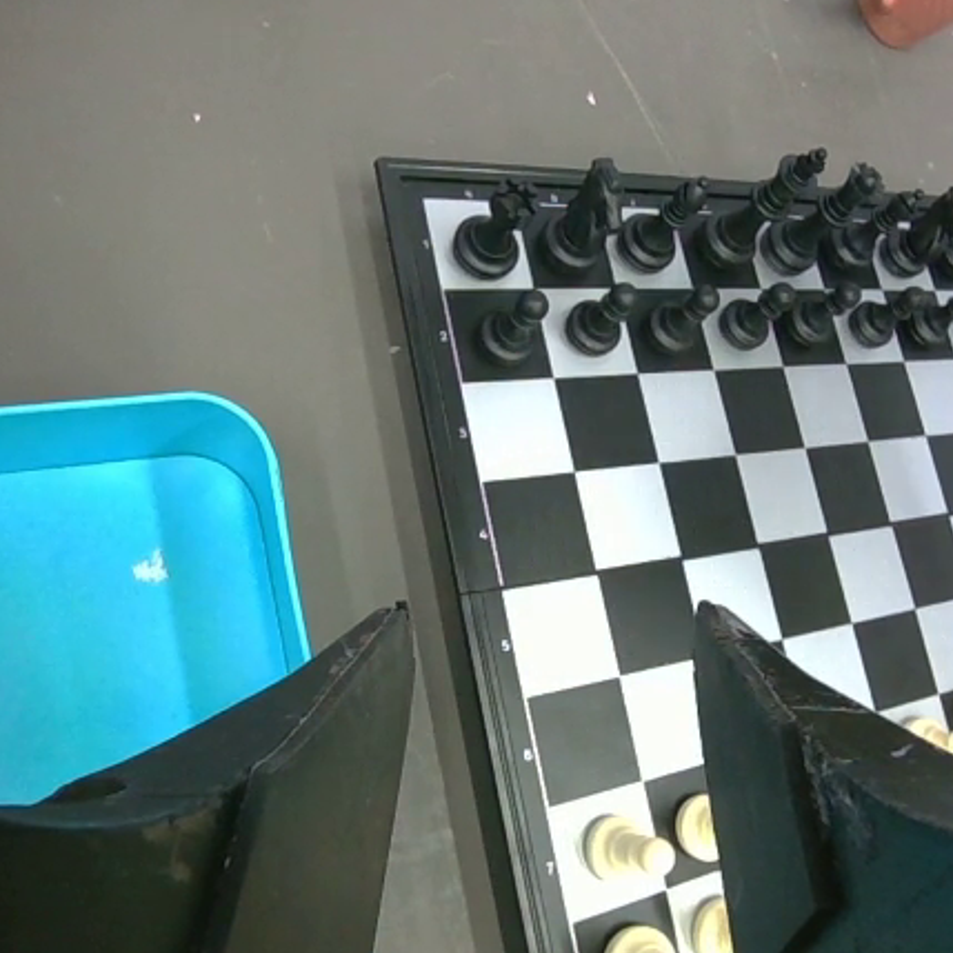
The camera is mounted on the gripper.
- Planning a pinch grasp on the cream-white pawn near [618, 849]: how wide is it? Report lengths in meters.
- 0.017 m
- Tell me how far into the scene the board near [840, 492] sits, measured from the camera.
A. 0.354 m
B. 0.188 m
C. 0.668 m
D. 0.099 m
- A.
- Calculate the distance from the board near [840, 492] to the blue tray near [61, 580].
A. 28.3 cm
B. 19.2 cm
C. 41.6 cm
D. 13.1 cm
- A.
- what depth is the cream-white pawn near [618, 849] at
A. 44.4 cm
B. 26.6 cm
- B.
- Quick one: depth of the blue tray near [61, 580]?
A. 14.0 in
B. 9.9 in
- B.
